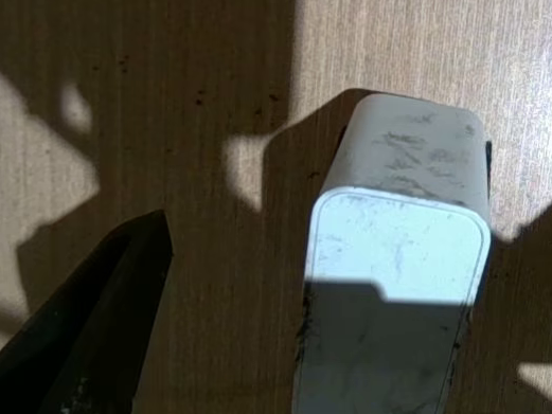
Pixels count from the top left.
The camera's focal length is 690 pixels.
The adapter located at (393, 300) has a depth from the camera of 4.2 inches.
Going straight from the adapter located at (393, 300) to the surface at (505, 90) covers 2.8 inches.
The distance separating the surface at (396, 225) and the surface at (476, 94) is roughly 2.6 inches.
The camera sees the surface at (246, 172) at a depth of 6.6 inches.
